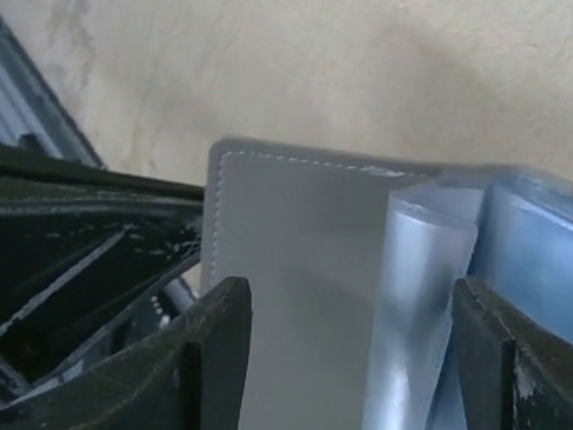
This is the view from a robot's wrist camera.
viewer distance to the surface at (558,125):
16.4 centimeters
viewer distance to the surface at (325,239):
16.9 centimeters
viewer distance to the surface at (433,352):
16.1 centimeters
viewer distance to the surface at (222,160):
16.5 centimeters
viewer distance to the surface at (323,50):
23.8 centimeters
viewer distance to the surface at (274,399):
18.4 centimeters
